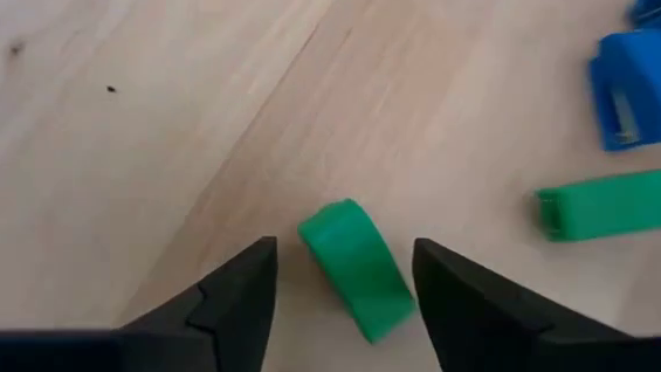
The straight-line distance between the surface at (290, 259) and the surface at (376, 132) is 46 millimetres.
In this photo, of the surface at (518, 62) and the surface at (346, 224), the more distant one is the surface at (518, 62).
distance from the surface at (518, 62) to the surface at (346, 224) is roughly 85 millimetres
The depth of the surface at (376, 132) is 118 millimetres.
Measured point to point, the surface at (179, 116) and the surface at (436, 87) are 80 millimetres apart.
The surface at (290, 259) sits 110 millimetres from the camera.
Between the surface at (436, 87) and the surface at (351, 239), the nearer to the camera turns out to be the surface at (351, 239).
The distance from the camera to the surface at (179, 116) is 106 millimetres.
